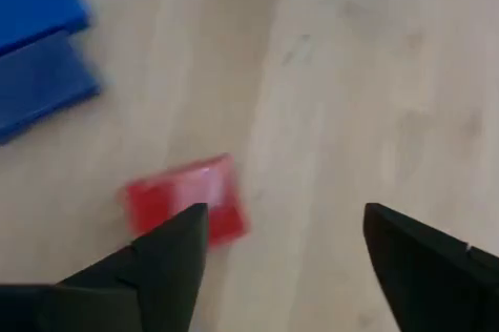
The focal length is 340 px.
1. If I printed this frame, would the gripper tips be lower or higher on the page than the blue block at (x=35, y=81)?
lower
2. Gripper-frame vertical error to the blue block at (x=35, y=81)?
up 0.034 m
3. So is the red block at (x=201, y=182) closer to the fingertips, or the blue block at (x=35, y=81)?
the red block
